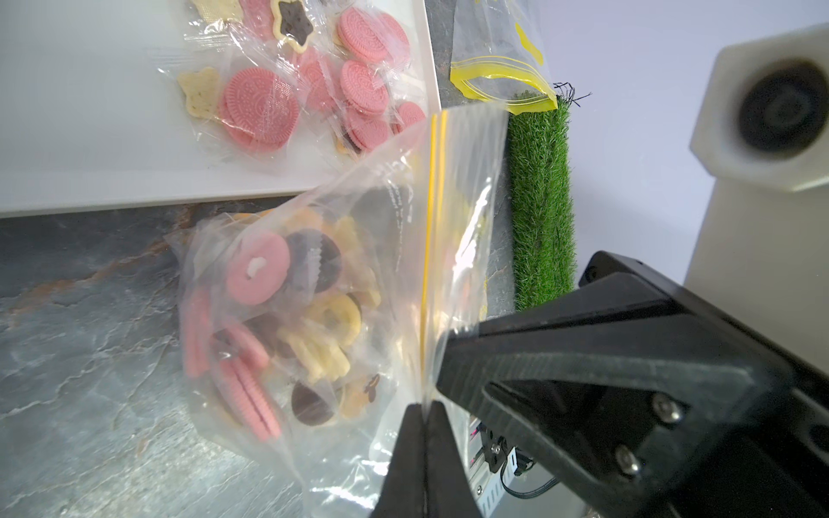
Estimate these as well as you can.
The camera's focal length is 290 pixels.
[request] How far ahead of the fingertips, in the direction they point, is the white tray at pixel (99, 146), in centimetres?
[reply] 9
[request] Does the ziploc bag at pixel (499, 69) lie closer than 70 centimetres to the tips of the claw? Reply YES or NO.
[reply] YES
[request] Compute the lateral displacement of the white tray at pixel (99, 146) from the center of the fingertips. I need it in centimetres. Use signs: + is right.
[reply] -16
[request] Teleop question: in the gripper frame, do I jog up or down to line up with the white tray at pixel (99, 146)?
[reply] up
